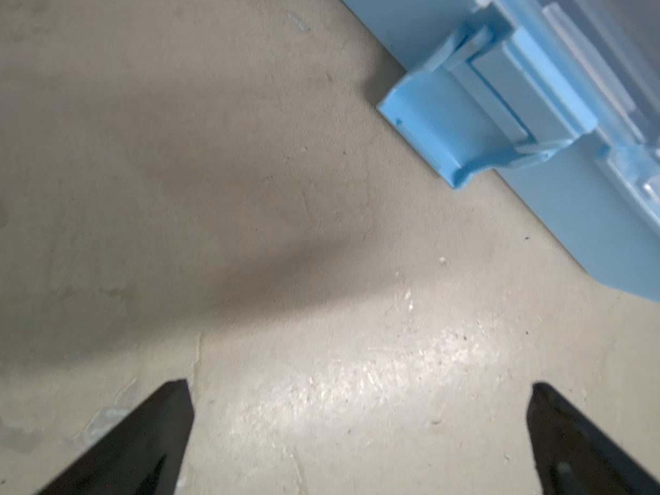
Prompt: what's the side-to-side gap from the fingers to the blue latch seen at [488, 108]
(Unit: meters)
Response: right by 0.043

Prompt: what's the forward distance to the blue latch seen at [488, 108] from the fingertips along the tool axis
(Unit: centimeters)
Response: 5.1

